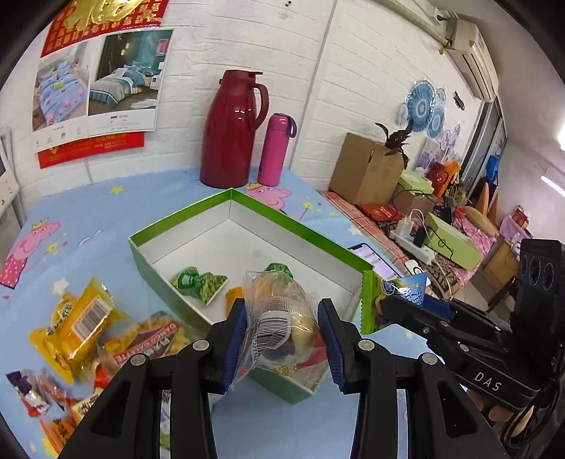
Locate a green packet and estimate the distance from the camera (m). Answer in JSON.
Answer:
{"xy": [200, 284], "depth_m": 0.254}

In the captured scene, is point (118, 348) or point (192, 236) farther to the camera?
point (192, 236)

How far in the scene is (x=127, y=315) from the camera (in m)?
0.182

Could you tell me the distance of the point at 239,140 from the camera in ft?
1.513

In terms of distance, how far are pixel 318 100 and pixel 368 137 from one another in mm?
311

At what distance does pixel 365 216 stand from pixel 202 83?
676 millimetres

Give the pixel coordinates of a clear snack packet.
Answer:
(279, 318)

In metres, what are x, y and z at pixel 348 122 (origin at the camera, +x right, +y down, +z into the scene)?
(0.245, -0.475, 0.694)

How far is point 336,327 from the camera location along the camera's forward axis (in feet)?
0.301

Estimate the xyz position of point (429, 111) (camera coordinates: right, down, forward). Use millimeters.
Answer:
(799, -747, 805)

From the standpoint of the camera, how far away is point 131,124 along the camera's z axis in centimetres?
37.8

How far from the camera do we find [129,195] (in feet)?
1.360

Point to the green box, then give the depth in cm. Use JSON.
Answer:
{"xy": [170, 300], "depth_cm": 22.7}

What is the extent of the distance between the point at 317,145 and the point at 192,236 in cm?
58.3

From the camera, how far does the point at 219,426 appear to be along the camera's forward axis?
0.159 meters

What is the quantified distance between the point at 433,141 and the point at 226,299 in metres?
1.427

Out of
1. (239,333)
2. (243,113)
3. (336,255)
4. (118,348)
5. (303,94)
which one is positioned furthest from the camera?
(303,94)

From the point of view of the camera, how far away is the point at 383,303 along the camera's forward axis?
0.141m

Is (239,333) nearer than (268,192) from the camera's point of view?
Yes

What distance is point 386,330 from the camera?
29.8 centimetres
